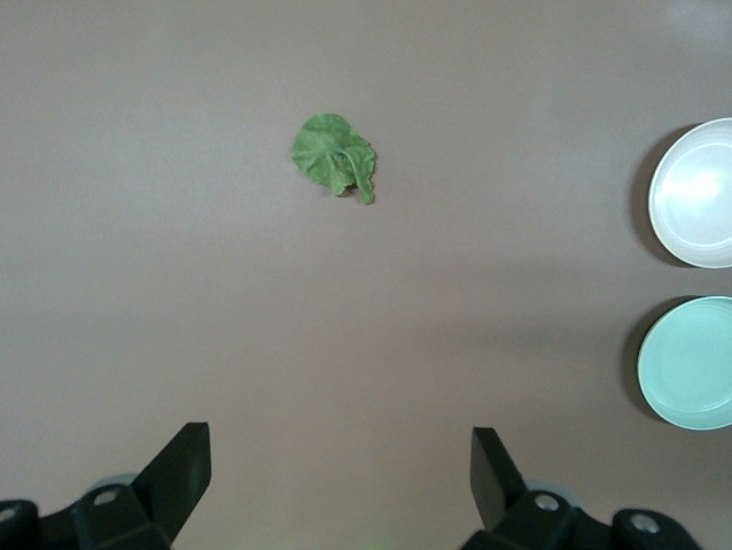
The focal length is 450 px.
What's the z-distance of point (327, 300) from the camera?
64.2 cm
Guess how far point (238, 474) is from the lens.
68.1 cm
What distance is there between point (148, 252) and point (238, 474)?
36.2 cm
Distance of point (651, 345) from the lens?
63.1 cm
Give the depth of point (94, 165) relative to the camera.
61.9 cm
Give an estimate of the distance between point (651, 345) and point (94, 165).
82.8 cm
Depth reading at point (584, 419)?
66.1 cm
camera to point (148, 252) distance pls
63.5 cm
